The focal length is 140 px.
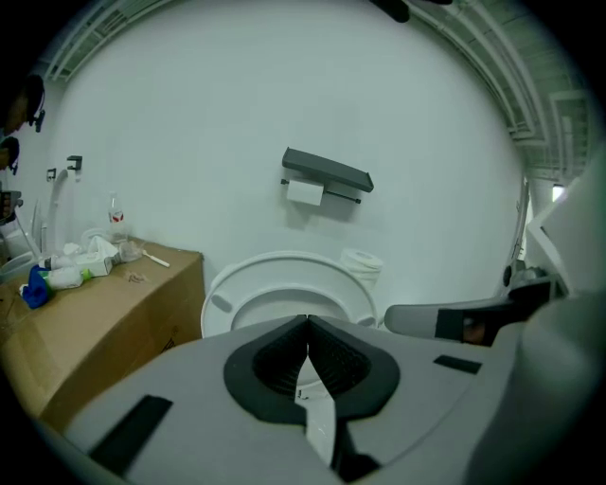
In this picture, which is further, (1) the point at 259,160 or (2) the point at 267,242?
(2) the point at 267,242

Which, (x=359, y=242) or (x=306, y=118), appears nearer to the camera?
(x=306, y=118)

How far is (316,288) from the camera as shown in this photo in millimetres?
248

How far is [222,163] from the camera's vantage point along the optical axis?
0.41m

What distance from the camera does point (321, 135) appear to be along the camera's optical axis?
41.7 centimetres

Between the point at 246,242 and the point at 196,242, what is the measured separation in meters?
0.21

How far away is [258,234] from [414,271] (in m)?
0.76

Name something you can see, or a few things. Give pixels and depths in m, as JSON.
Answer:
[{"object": "grey paper holder", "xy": [326, 172], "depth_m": 0.378}]

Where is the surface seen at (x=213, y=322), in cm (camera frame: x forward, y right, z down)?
(24.0, -18.6, 16.0)

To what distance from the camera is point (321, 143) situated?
42.5cm

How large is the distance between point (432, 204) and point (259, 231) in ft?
2.53

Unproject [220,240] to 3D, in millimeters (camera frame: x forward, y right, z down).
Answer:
(490, -318, -14)

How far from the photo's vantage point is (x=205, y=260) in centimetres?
50.7

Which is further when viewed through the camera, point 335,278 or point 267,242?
point 267,242

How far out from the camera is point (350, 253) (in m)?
0.31

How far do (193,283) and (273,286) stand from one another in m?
0.42

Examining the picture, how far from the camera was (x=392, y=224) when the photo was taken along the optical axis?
1.772ft

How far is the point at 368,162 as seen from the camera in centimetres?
45.8
